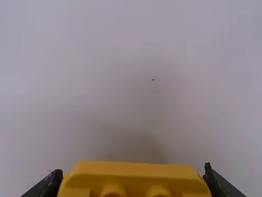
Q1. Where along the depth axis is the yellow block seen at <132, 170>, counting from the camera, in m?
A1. Looks like 0.077m.

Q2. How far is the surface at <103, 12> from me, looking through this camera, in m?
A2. Around 0.118m.

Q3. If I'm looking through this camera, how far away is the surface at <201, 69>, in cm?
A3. About 11.5cm from the camera.

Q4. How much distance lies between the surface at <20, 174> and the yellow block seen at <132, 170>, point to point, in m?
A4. roughly 0.086m

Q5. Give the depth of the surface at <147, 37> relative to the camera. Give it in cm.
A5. Roughly 11.7cm from the viewpoint.

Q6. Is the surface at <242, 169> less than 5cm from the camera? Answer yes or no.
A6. No.

